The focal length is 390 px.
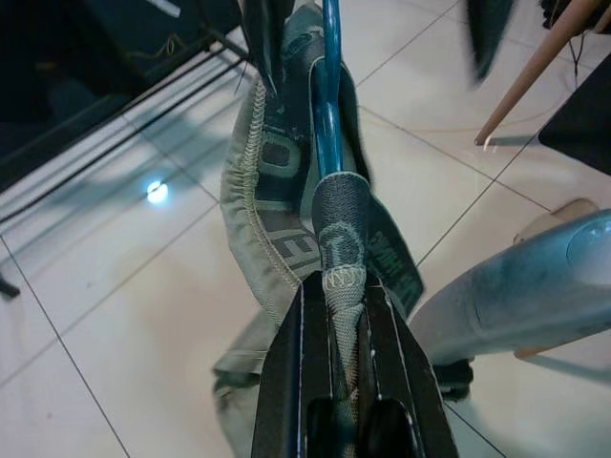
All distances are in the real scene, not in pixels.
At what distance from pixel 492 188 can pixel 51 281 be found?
3.843 feet

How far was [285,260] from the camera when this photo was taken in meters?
0.133

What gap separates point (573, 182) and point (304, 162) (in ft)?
3.598

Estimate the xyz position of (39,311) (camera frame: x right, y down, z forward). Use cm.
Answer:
(-65.9, 20.5, 94.9)

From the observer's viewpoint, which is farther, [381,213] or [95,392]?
[95,392]

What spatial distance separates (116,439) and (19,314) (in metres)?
0.409

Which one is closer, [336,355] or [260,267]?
[336,355]

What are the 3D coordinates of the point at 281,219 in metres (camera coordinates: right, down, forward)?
(-0.010, -0.003, 0.146)

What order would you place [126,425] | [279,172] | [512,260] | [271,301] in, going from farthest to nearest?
[126,425] → [512,260] → [279,172] → [271,301]

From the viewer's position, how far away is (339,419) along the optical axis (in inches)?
2.74

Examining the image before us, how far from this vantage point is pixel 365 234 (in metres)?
0.098

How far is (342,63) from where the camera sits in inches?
5.62

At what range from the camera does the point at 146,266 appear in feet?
3.288

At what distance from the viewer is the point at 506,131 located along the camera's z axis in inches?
43.74

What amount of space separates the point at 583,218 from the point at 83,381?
0.989m

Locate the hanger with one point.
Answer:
[330, 114]

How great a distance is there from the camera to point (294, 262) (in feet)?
0.432

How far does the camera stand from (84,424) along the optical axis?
32.69 inches
